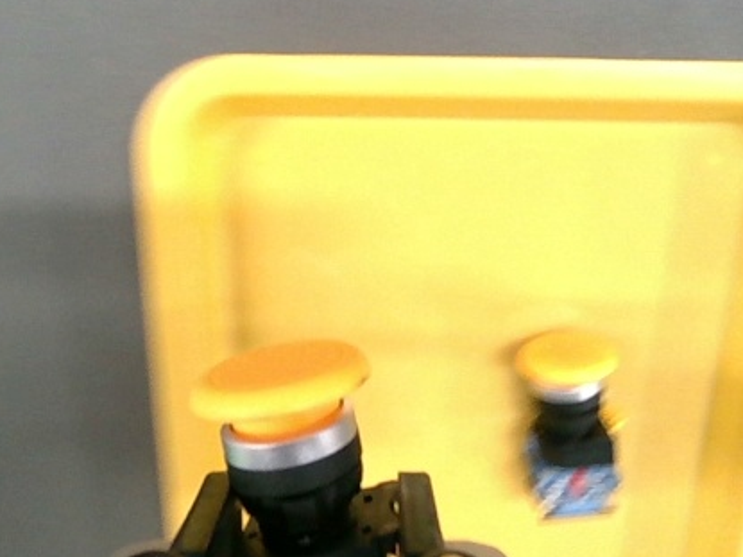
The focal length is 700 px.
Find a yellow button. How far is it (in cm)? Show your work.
Pixel: (285, 389)
Endpoints: (191, 409), (367, 374)
Apparent size = sqrt((367 - 191)^2 + (409 - 374)^2) = 179 px
Actual size: about 3.9 cm
Distance = focal length * actual size / apparent size = 700 * 3.9 / 179 = 15.3 cm
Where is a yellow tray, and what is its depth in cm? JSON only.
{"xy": [428, 212], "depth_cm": 28.8}
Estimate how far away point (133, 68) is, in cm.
27.8
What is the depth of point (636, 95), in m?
0.251
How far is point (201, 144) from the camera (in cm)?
27.3
